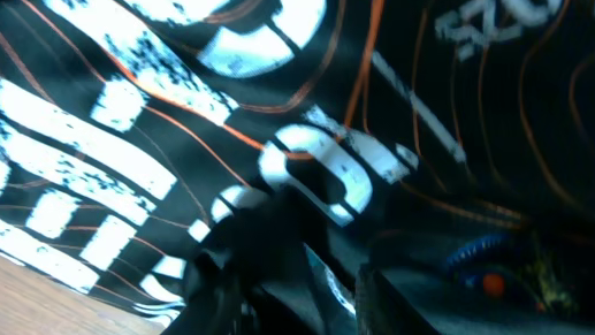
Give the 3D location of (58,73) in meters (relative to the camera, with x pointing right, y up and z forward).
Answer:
(-0.065, 0.025, 0.099)

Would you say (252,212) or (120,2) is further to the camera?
(252,212)

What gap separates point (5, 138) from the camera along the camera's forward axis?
110 millimetres

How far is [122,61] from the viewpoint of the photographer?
0.314 ft

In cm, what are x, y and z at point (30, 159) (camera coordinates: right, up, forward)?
(-8.2, 0.2, 11.3)

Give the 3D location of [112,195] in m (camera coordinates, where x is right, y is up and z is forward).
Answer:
(-0.060, -0.009, 0.120)

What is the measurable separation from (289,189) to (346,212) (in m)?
0.018

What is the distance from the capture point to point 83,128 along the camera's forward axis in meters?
0.108

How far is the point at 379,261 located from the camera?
0.385 ft

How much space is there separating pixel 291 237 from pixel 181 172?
0.039m

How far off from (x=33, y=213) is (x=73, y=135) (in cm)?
3.6

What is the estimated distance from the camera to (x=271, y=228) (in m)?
0.114

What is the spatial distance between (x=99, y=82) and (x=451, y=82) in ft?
0.305

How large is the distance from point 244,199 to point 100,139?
0.151 feet

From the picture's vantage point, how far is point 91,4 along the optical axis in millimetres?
88

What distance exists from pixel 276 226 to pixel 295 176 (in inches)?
0.66

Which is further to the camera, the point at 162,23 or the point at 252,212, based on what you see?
the point at 252,212

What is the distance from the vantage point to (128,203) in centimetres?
12.1

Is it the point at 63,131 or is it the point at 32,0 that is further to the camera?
the point at 63,131

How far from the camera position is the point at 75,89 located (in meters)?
0.101

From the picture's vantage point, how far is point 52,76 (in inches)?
3.93
